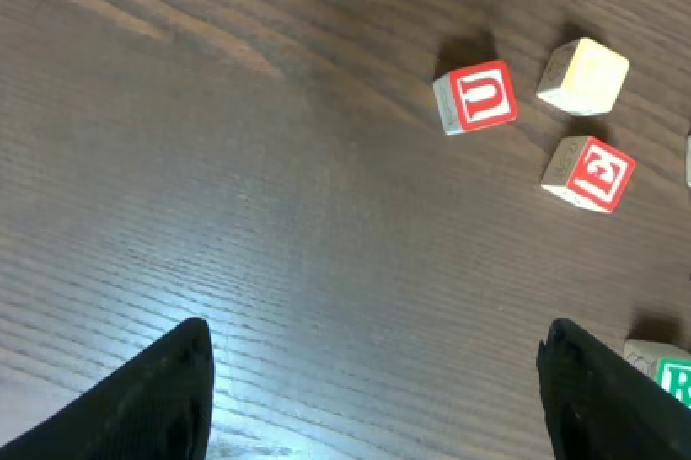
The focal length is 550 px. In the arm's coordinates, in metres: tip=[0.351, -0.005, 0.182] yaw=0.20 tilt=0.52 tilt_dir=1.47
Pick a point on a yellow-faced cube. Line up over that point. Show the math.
Yellow-faced cube: at (583, 74)
Going straight down, the gripper lands at: (307, 238)
Offset right in the image ~ 0.135 m
Offset up in the image ~ 0.084 m
Image right, in the arm's axes = (cos(yaw), sin(yaw)) = (cos(0.20), sin(0.20)) = (0.980, 0.199)
Image up, in the arm's axes = (-sin(yaw), cos(yaw)) = (-0.199, 0.980)
Move = offset right * image right + offset up * image up = 0.135 * (0.980, 0.199) + 0.084 * (-0.199, 0.980) = (0.116, 0.109) m
Target = tip + move = (0.351, -0.005) + (0.116, 0.109) = (0.467, 0.104) m
Length of the move = sqrt(0.116**2 + 0.109**2) = 0.159 m
Lined up already (within 0.02 m)? 0.159 >= 0.02, so no
